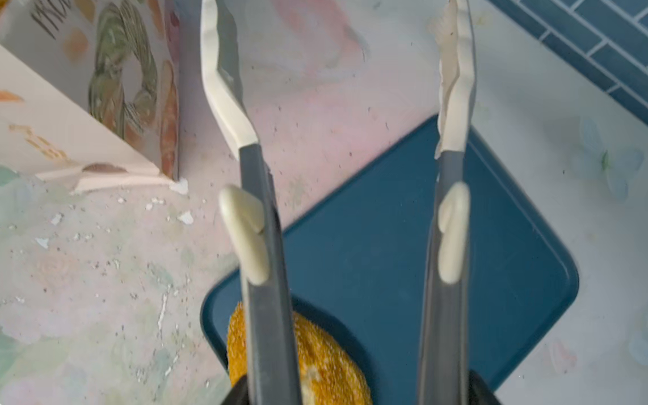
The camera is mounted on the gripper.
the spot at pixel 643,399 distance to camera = 45 centimetres
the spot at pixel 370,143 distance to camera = 47 centimetres
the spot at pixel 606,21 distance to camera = 46 centimetres
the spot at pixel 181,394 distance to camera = 41 centimetres
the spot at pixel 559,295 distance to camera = 45 centimetres
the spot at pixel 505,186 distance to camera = 47 centimetres
